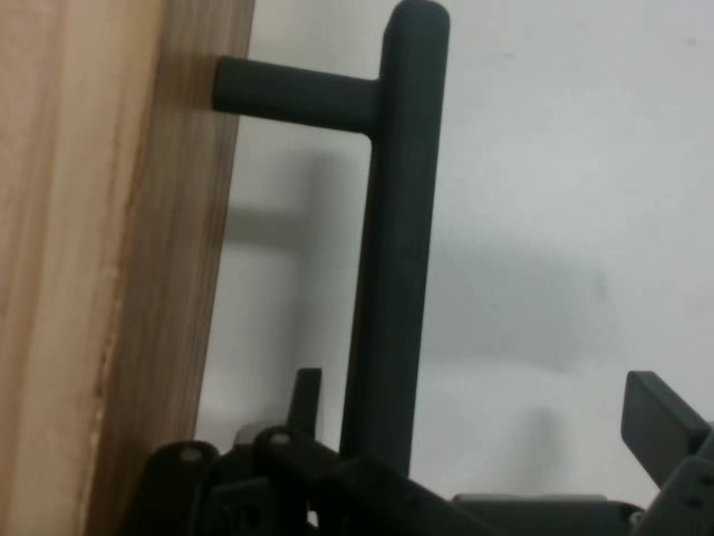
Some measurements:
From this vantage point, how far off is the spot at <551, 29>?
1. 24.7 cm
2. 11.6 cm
1
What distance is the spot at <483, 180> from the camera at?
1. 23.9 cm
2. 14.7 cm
1
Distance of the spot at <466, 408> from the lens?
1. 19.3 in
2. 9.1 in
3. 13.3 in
2
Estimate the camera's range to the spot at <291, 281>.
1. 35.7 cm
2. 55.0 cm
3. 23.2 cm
3
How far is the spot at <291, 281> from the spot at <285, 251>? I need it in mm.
11 mm
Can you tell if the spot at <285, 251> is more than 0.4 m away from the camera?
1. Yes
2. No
2
